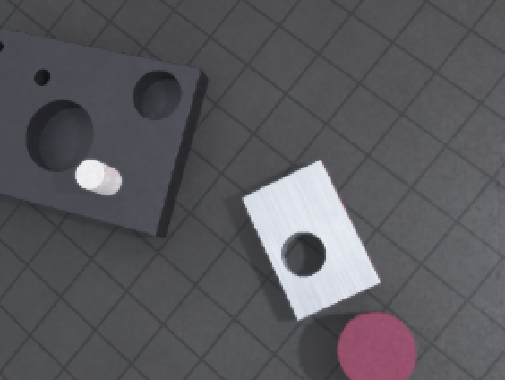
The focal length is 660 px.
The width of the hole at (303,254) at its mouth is 2 cm.
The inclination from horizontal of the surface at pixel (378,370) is 0 degrees.
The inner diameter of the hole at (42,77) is 1 cm.
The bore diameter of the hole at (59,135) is 4 cm.
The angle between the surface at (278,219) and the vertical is 90 degrees.
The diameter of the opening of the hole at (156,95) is 3 cm.
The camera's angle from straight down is 13 degrees.
